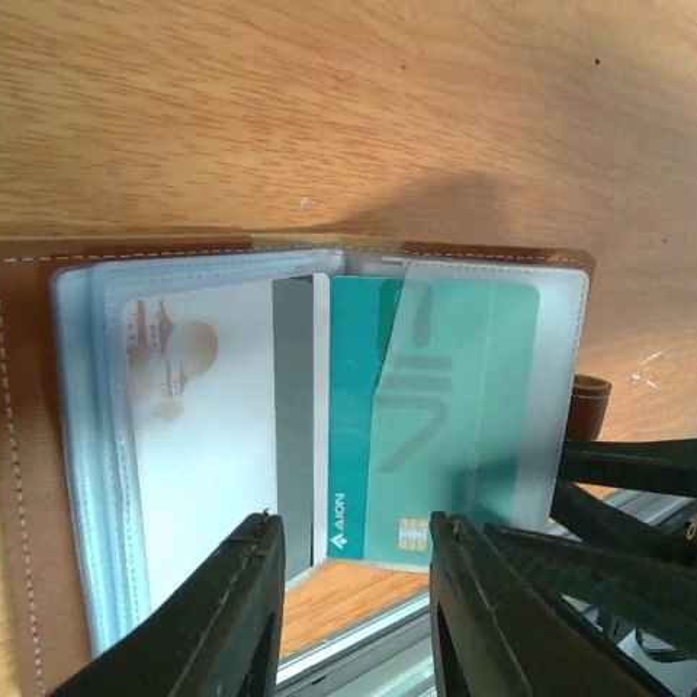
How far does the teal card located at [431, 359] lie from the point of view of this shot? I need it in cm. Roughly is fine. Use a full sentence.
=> Measured from the camera, the teal card located at [431, 359] is 15 cm away.
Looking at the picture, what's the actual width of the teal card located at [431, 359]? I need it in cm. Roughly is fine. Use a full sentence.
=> A gripper closing on the teal card located at [431, 359] needs an opening of about 5 cm.
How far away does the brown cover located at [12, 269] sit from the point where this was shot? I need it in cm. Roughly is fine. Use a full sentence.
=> The camera is separated from the brown cover located at [12, 269] by 10 cm.
